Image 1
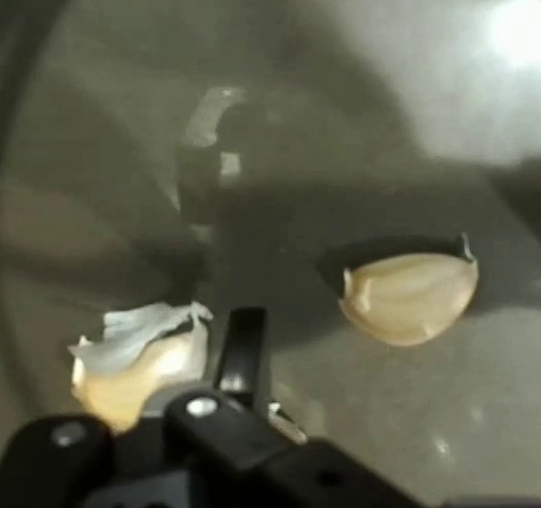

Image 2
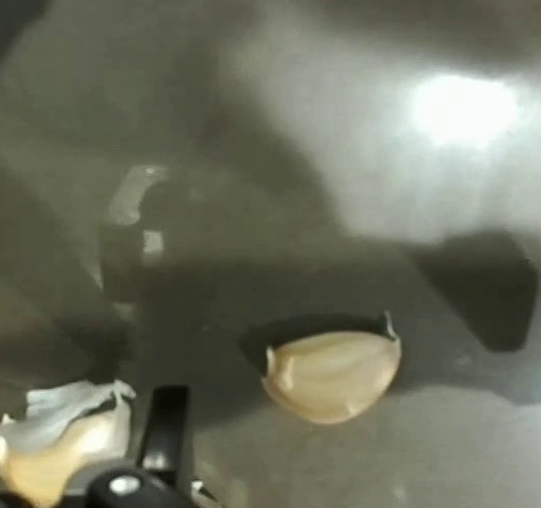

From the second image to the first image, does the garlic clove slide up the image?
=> yes
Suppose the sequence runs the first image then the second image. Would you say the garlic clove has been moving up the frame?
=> no
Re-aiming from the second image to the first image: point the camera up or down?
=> down
